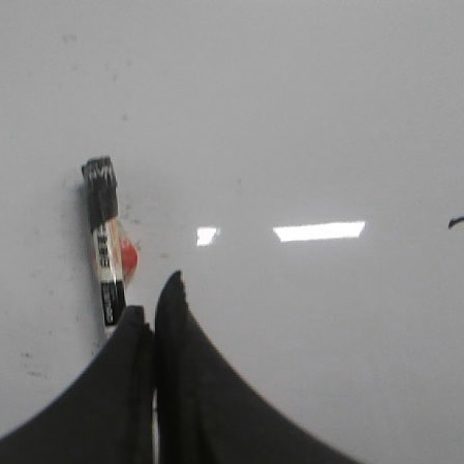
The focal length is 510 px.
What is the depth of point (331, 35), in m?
0.353
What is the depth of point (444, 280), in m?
0.331
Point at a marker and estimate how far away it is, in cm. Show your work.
Position in the image: (97, 171)
Edges: (93, 243), (119, 239)
Span in pixels = √((119 − 93)² + (243 − 239)²) = 26 px
Real span ≈ 1.6 cm
Distance from the camera = focal length × real span / span in pixels = 510 × 1.6 / 26 = 31.4 cm
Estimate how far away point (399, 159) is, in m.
0.340
